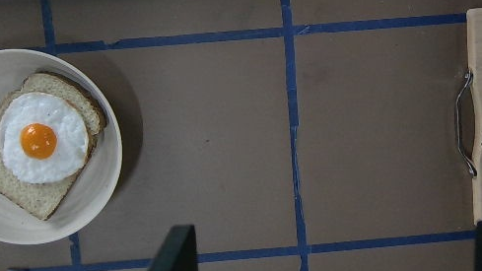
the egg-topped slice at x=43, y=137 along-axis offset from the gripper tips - 0.286 metres.
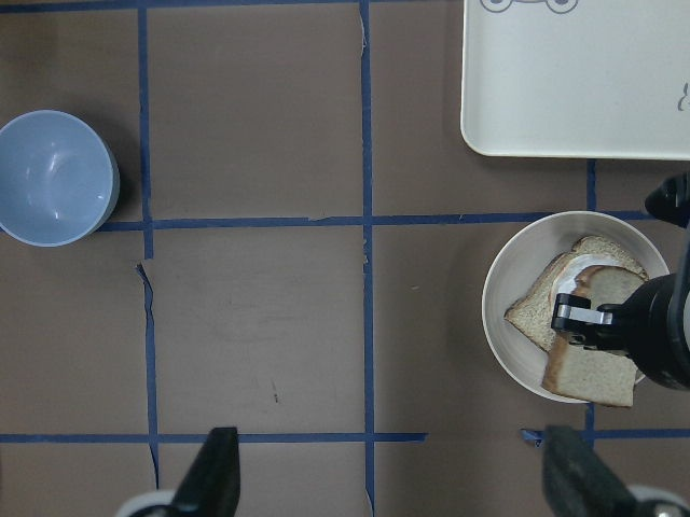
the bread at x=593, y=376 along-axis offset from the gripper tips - 0.309 metres.
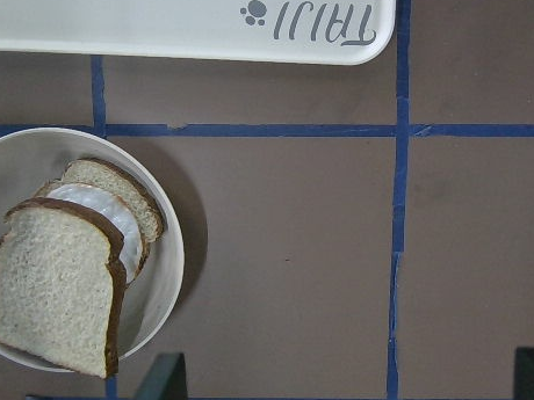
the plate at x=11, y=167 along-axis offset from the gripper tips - 0.275 metres.
